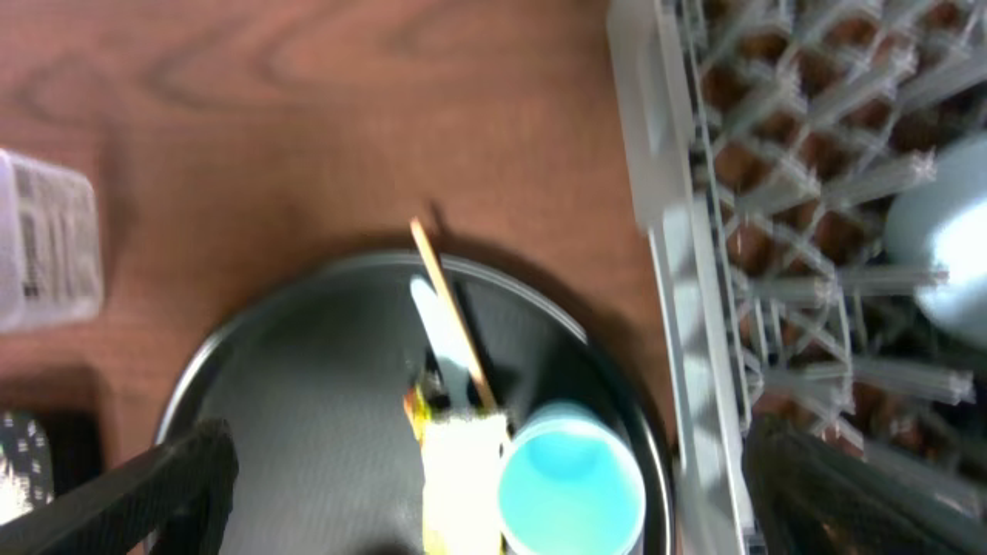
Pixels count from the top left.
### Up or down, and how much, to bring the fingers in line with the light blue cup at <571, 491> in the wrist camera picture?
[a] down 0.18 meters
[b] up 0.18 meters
[a]

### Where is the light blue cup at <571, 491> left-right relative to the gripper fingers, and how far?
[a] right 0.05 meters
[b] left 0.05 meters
[a]

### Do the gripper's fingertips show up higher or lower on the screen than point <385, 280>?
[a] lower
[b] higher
[a]

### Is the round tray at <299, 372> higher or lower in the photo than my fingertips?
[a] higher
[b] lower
[a]

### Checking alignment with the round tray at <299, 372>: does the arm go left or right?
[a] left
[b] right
[a]

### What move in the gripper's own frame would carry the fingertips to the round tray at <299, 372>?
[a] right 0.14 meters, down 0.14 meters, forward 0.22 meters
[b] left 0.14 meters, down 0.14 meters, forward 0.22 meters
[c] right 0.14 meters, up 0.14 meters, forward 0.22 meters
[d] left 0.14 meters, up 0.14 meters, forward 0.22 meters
[b]

